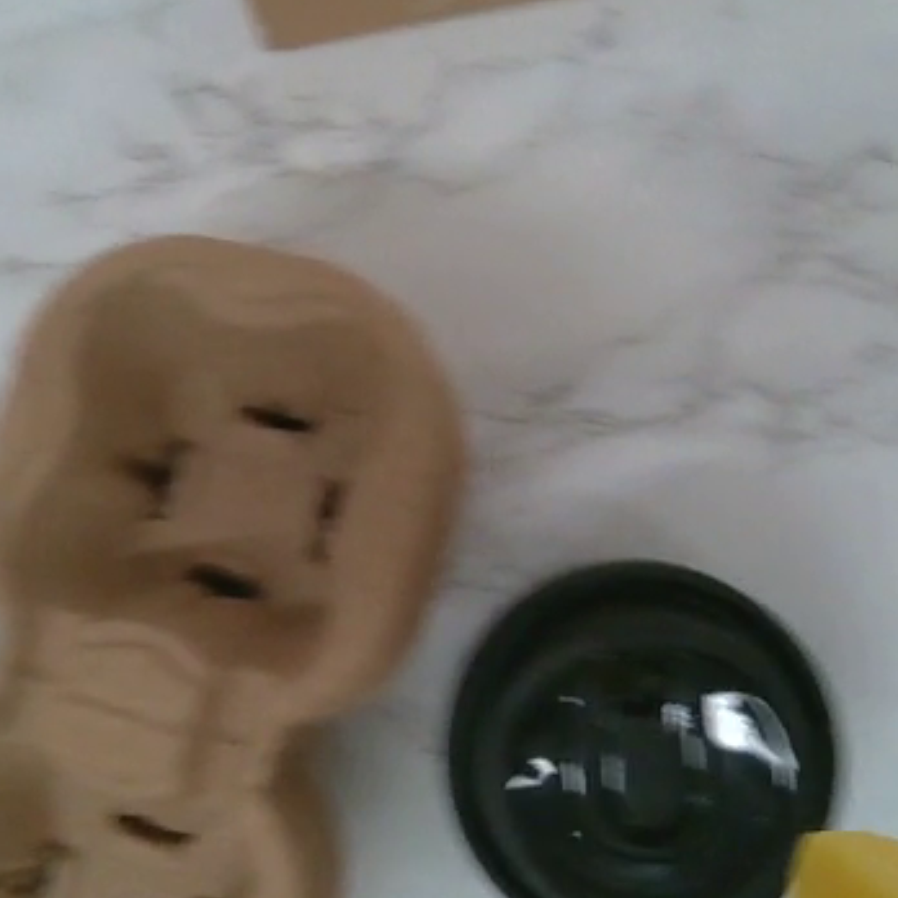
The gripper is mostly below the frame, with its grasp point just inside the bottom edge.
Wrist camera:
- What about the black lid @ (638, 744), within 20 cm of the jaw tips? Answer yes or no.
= Yes.
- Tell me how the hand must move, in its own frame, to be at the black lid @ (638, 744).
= Right: 6.2 cm; down: 8.4 cm; forward: 11.9 cm.
